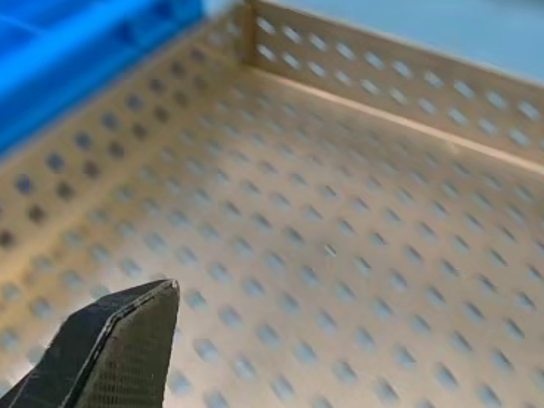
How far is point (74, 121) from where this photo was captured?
23.3 cm

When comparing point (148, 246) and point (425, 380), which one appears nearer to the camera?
point (425, 380)

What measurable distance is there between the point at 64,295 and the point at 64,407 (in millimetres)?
158

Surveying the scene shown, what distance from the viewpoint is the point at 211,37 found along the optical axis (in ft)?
0.975

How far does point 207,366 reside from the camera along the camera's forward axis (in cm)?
19.0

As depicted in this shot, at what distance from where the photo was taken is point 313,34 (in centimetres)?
29.7

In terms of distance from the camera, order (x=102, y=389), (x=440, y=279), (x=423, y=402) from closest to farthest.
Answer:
(x=102, y=389) → (x=423, y=402) → (x=440, y=279)

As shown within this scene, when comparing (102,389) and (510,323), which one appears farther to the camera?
(510,323)

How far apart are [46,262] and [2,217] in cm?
2.3

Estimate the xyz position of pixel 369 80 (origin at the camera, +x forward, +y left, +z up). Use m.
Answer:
(0.290, -0.049, 0.062)

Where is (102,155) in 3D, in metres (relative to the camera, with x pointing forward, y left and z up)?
(0.253, 0.073, 0.021)

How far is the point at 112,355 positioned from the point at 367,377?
0.430 feet

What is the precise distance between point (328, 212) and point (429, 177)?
0.171ft

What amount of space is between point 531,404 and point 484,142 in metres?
0.134

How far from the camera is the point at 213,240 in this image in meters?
0.230

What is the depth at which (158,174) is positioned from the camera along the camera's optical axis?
256 millimetres

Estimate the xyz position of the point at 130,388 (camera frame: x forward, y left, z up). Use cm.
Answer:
(7.7, 1.9, -2.5)

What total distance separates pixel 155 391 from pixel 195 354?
0.111 m

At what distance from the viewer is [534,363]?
0.190 m

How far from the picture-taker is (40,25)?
0.287 meters

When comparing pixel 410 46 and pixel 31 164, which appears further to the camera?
pixel 410 46

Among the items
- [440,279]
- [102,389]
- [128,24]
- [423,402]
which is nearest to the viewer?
[102,389]

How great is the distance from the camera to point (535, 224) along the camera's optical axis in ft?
0.773
